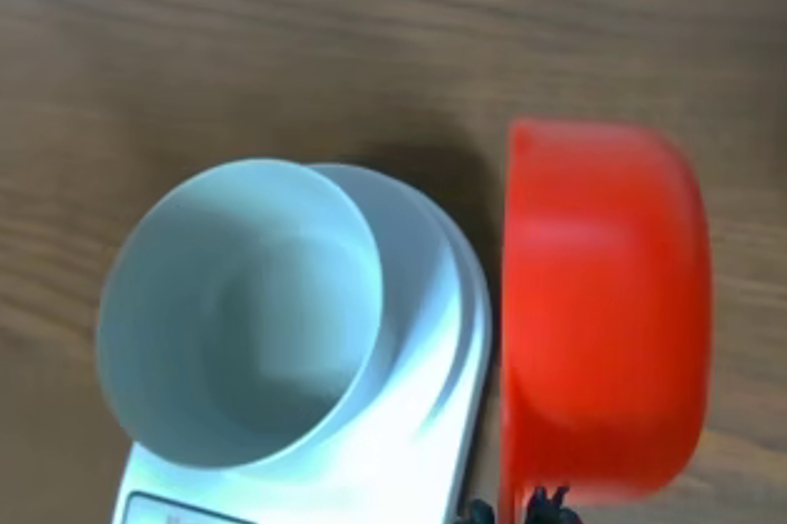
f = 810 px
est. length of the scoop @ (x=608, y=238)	0.05 metres
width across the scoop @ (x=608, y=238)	0.03 metres
